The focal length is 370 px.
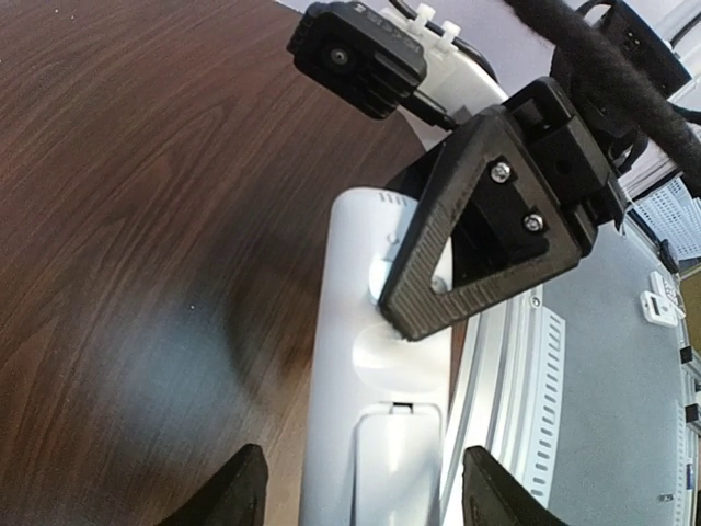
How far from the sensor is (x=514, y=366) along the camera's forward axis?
302 mm

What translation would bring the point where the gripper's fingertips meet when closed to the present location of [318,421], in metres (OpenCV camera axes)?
(-0.012, -0.013, 0.001)

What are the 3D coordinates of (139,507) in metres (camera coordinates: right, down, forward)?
(-0.122, 0.129, 0.151)

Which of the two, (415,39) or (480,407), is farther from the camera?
(480,407)

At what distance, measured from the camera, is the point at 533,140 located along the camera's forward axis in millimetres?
120

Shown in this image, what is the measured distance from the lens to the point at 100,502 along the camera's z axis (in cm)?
14.2

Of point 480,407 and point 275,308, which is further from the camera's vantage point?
point 480,407

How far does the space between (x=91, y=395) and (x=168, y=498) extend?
0.07 meters

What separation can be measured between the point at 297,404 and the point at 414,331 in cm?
14.6

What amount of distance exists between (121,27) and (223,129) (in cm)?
21.4

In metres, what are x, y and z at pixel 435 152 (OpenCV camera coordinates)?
(0.030, -0.049, 0.141)

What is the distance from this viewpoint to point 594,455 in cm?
29.7

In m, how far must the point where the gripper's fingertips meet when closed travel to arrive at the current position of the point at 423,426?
0.02

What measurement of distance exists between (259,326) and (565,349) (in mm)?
306

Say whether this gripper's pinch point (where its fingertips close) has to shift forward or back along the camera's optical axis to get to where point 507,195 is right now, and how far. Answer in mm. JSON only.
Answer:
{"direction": "forward", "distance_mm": 24}

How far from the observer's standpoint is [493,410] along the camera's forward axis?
0.27 metres

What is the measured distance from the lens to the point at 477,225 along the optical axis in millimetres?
140

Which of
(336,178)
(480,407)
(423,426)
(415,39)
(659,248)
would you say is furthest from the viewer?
(659,248)

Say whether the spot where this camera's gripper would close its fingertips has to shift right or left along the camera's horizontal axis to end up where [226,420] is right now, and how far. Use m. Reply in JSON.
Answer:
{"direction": "left", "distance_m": 0.079}

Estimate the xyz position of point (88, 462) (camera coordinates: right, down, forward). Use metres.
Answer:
(-0.151, 0.105, 0.149)

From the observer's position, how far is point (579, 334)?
36.1cm

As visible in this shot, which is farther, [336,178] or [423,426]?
[336,178]

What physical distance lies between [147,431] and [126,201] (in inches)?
6.12

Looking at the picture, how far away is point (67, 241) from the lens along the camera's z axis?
0.631 feet

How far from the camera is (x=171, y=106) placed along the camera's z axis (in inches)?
10.67

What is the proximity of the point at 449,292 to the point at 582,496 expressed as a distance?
32.9 cm

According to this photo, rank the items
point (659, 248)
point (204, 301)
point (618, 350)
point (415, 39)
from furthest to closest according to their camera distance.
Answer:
1. point (659, 248)
2. point (618, 350)
3. point (204, 301)
4. point (415, 39)
